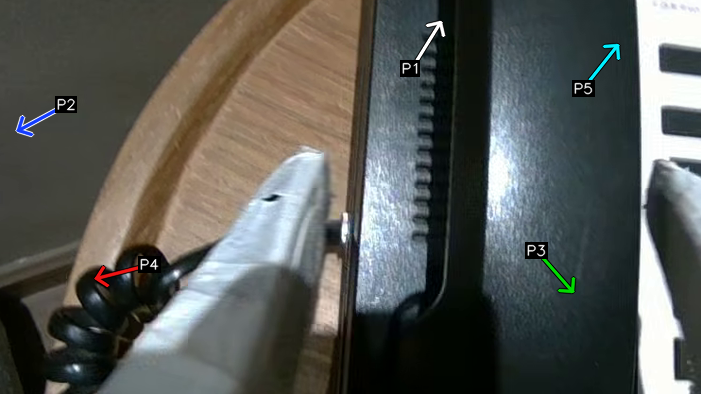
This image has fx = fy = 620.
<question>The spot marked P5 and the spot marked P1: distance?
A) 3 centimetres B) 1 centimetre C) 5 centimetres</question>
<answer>C)</answer>
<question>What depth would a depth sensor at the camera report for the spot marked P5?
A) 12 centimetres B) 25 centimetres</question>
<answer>A)</answer>
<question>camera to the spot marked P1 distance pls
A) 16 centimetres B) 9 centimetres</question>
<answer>A)</answer>
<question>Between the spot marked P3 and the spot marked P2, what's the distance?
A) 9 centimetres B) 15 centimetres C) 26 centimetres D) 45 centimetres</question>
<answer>D)</answer>
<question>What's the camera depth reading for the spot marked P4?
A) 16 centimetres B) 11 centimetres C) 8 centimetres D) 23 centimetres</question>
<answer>A)</answer>
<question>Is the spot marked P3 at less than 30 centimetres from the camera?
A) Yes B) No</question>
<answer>A)</answer>
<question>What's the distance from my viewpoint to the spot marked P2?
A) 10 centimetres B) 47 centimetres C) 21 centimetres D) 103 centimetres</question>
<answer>B)</answer>
